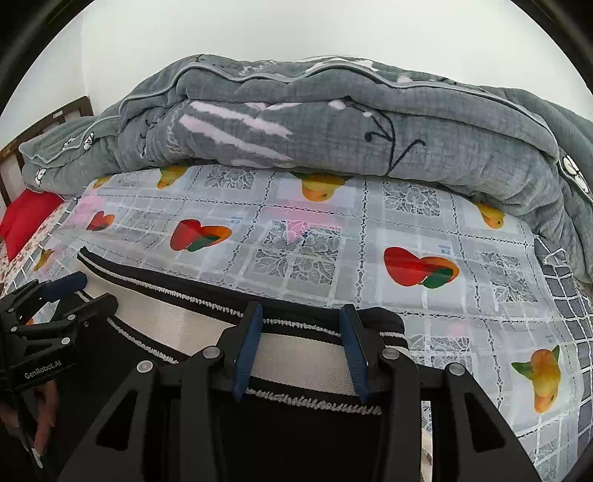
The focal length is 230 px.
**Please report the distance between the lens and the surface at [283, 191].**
The distance from the camera to the surface at [283, 191] is 27.7 centimeters.

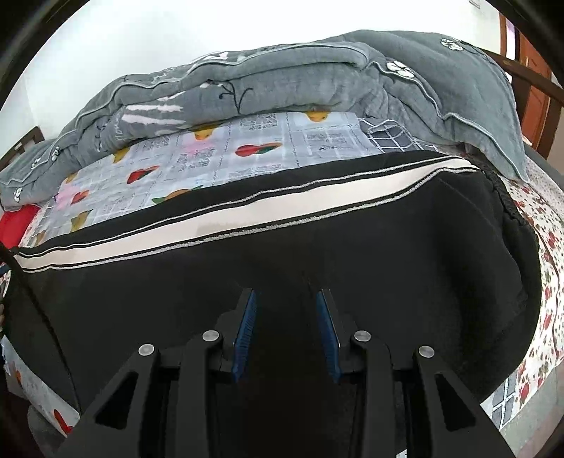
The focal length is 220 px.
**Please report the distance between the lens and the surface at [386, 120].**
The distance from the camera to the surface at [386, 120] is 35.1 centimeters.

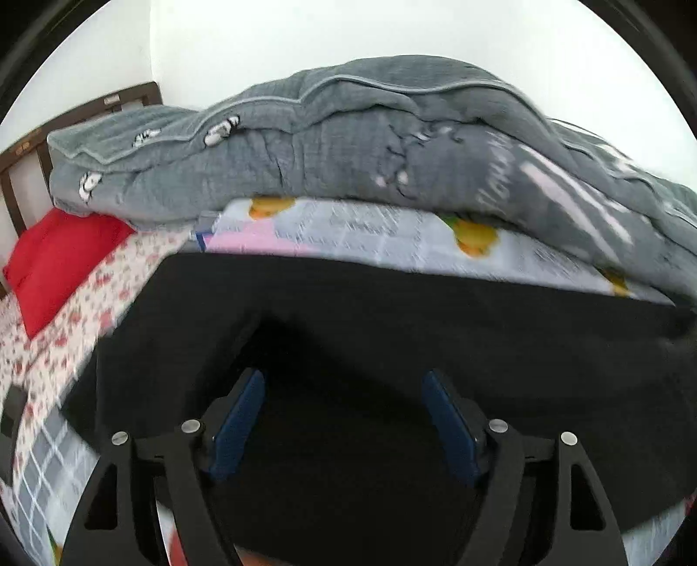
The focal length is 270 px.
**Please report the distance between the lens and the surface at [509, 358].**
The distance from the camera to the surface at [509, 358] is 19.2 centimeters.

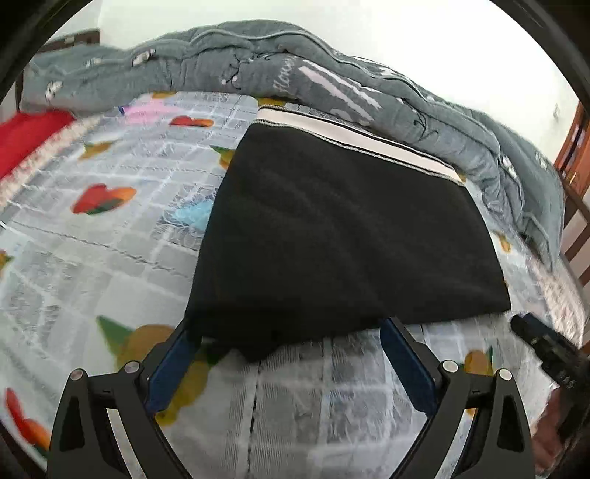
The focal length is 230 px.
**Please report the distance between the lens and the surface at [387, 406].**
The distance from the camera to the surface at [387, 406] is 9.4 centimeters.

